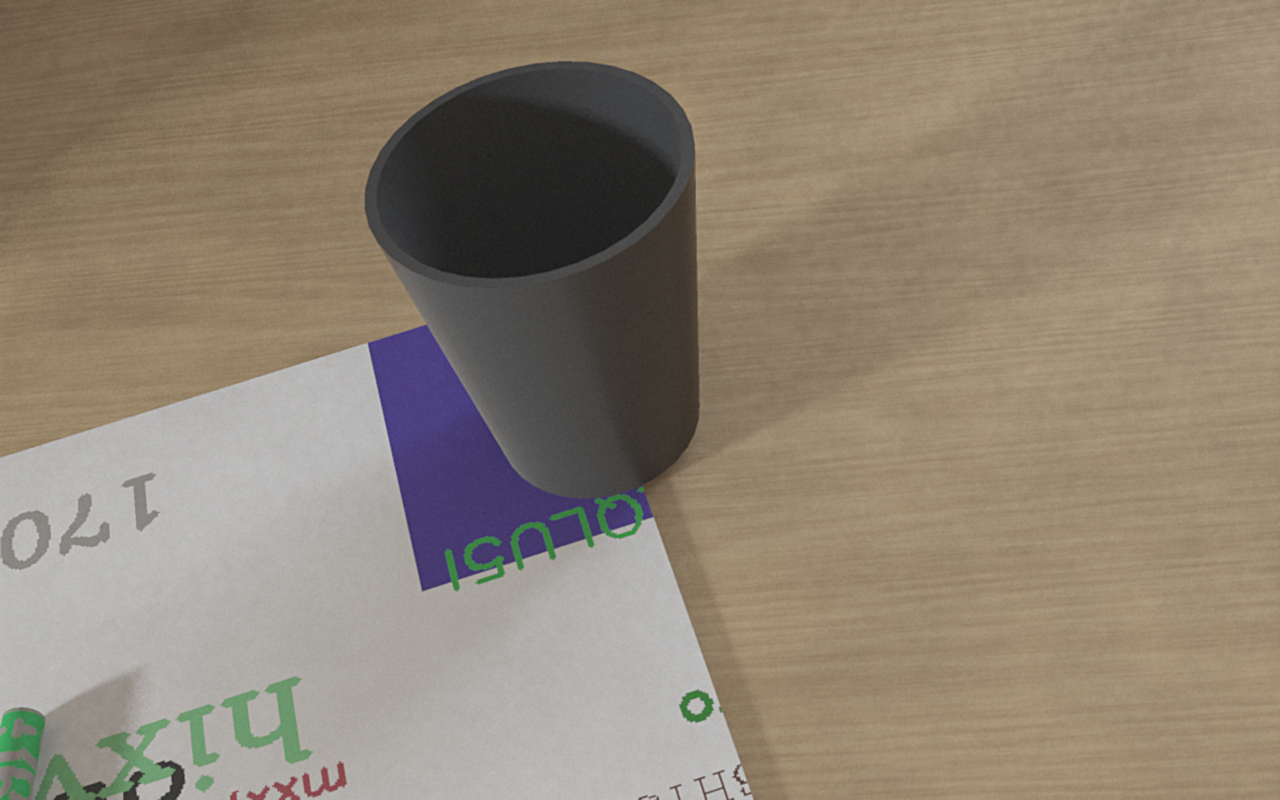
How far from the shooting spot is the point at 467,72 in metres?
0.584

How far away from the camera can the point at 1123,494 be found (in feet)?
1.381

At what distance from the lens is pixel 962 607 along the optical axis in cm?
40.7

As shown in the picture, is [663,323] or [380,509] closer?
[663,323]

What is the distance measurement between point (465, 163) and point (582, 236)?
0.041 meters

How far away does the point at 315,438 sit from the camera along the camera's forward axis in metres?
0.477

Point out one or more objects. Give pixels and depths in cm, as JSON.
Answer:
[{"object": "cup", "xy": [543, 203], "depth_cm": 44.6}]

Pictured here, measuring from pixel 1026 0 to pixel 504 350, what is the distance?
0.860 ft

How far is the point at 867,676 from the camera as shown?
0.399m

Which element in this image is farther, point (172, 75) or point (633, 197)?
point (172, 75)

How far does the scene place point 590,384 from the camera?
1.322ft

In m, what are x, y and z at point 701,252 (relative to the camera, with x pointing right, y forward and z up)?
(0.019, 0.505, 0.045)

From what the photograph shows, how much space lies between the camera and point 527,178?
1.443 ft

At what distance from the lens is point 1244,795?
0.364 meters

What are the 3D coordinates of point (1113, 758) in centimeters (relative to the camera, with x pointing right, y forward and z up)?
(10.6, 37.5, -8.1)

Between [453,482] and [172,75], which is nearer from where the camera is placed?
[453,482]

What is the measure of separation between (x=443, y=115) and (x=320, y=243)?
0.430ft

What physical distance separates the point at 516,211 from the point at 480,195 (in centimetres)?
1.2
